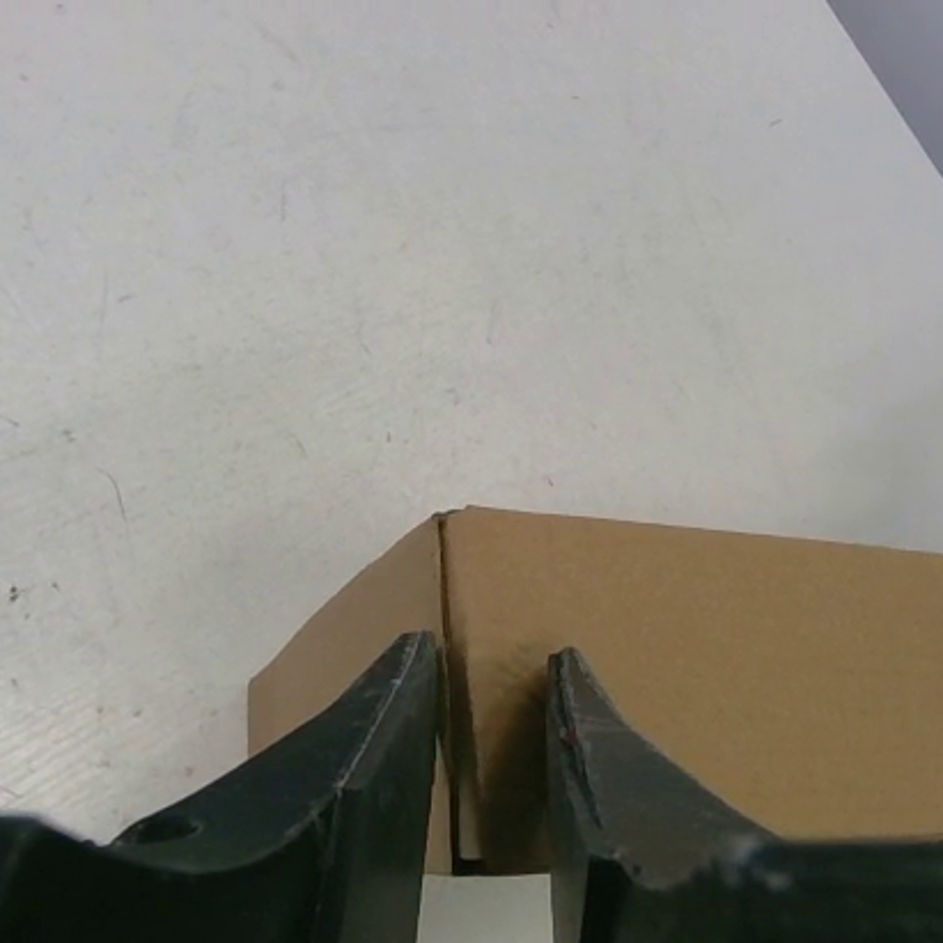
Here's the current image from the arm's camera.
Q: Left or right of the gripper: the box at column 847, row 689?
A: Right, that's it.
